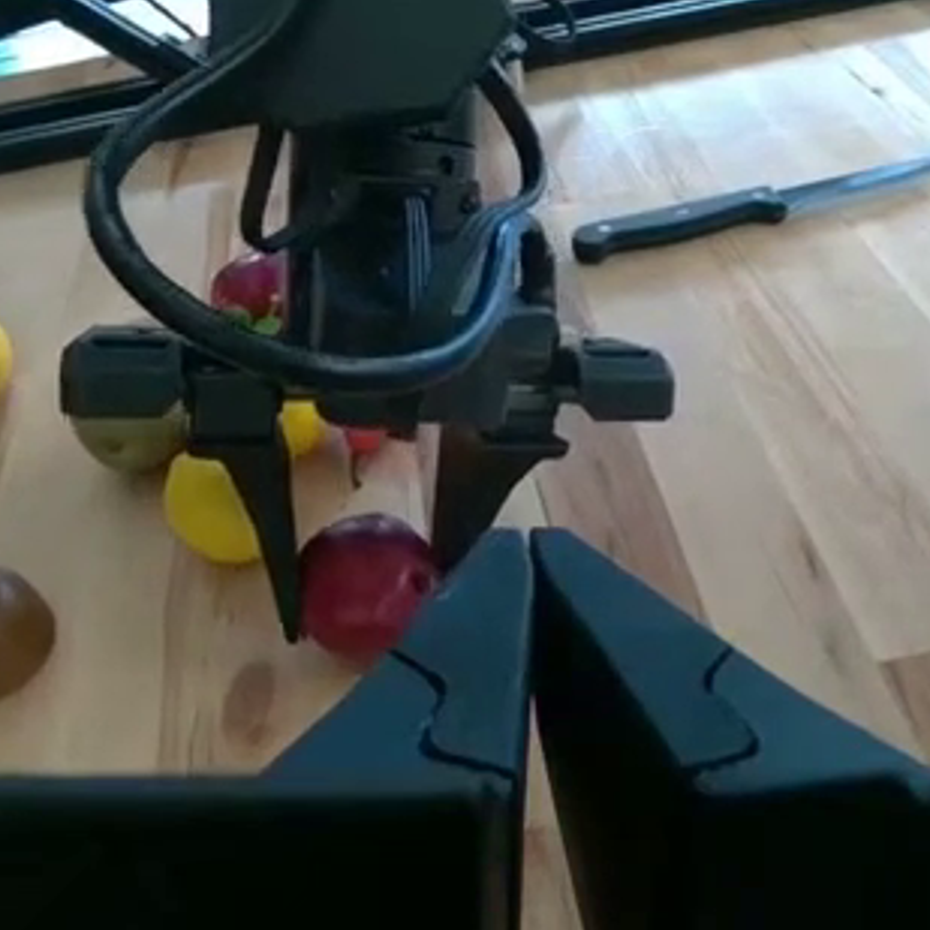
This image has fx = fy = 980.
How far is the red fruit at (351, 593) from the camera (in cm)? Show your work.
Real size ≈ 4.6 cm
Opposite edges: (310, 635), (414, 530)
Size in the image = sqrt((414 - 310)^2 + (635 - 530)^2) = 148 px
Distance = focal length * real size / size in the image = 980 * 4.6 / 148 = 30.5 cm
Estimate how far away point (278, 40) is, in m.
0.197
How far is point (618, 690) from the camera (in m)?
0.069
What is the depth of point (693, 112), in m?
0.571
